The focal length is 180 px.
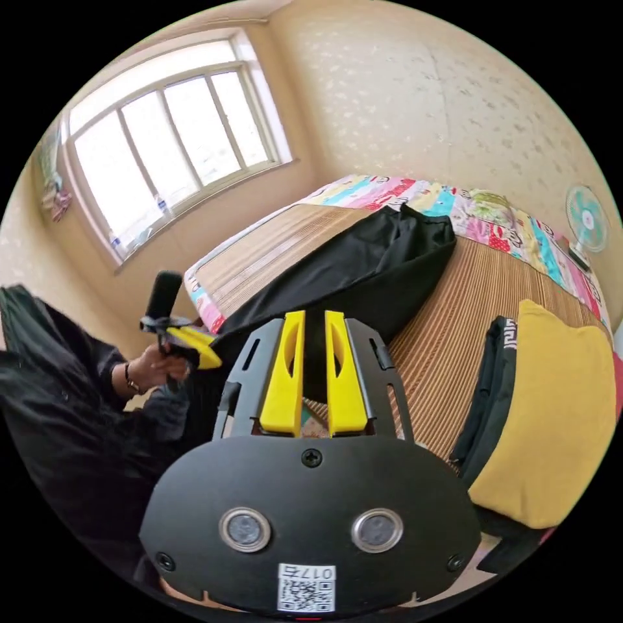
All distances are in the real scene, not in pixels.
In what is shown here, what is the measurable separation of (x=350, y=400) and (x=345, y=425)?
0.011m

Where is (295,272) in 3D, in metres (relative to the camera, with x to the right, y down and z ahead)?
(-0.052, -0.145, 0.567)

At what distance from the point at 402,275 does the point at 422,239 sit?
0.802ft

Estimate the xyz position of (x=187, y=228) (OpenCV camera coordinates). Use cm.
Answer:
(-95.9, -68.6, 109.7)

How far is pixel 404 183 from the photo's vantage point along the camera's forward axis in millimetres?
1003

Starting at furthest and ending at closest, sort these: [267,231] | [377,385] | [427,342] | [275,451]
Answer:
[267,231] → [427,342] → [377,385] → [275,451]

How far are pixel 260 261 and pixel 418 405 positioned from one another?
2.379 feet

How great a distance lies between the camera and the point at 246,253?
0.810 meters

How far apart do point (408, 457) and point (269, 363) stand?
0.067 metres

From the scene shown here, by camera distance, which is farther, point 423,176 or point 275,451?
point 423,176

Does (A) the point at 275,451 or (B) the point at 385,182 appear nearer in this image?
(A) the point at 275,451

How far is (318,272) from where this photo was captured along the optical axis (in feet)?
1.775

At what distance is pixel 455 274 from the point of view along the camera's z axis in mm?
428

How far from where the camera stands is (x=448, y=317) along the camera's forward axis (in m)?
0.359

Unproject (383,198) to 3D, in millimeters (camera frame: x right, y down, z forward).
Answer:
(423, -699, 880)

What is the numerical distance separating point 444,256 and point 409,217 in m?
0.237

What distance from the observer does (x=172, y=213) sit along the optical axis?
99.6 cm

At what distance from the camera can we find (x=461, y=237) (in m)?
0.524

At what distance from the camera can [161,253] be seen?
1.043 meters

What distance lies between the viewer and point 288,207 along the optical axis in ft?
3.627

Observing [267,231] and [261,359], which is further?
[267,231]

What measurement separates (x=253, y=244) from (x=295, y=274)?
446mm

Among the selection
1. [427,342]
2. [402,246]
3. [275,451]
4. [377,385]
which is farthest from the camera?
[402,246]
